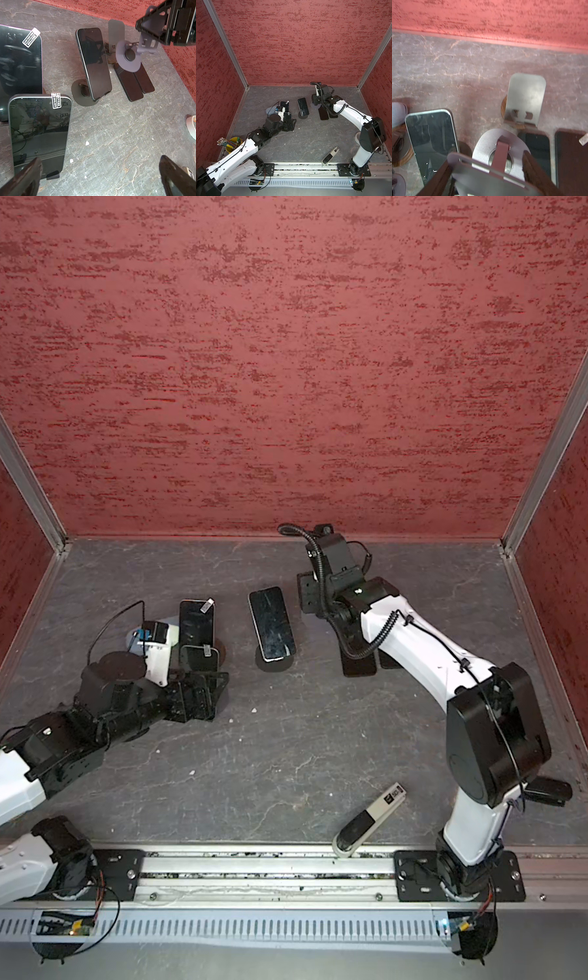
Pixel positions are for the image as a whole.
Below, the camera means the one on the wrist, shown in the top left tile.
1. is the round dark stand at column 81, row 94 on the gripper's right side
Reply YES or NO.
NO.
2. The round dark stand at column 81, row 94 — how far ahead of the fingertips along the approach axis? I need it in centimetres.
23.6 cm.
